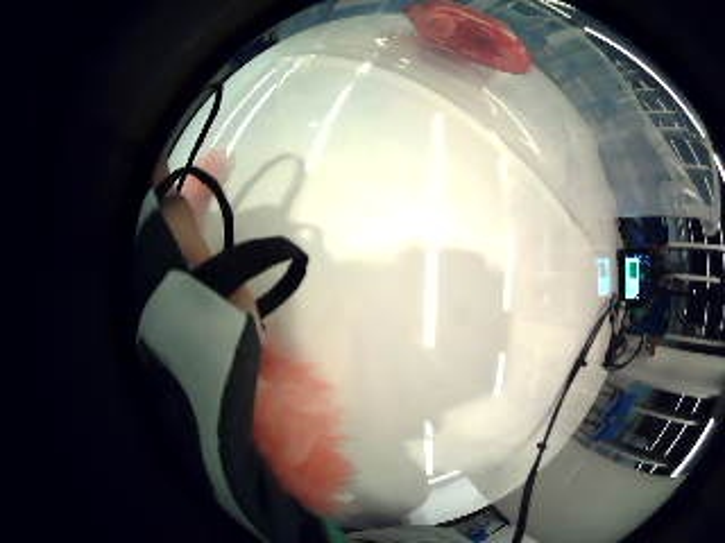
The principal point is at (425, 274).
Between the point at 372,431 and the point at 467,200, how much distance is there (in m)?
0.18

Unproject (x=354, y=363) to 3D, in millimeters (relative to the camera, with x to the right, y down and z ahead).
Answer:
(-42, 53, 97)

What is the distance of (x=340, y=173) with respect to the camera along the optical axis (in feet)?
0.29

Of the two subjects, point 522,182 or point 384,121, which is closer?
point 384,121

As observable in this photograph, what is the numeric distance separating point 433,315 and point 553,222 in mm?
141

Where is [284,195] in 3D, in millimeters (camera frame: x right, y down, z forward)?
(-79, -44, 78)

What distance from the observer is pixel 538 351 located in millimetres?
147

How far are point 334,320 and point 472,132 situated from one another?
0.16 meters

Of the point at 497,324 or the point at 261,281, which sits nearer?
the point at 261,281

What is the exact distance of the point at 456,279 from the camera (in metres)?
0.11

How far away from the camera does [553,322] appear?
0.498ft

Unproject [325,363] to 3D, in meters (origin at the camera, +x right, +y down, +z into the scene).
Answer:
(-0.059, 0.053, 0.091)

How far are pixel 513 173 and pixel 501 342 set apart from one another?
13.5cm

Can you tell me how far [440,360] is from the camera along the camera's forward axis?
0.11 meters

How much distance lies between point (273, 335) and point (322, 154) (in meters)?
0.11

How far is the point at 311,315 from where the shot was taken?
8.8 cm

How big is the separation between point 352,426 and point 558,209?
0.26 m

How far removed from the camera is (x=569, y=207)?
154 mm

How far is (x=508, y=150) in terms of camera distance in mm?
123

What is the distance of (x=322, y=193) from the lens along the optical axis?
0.281 feet
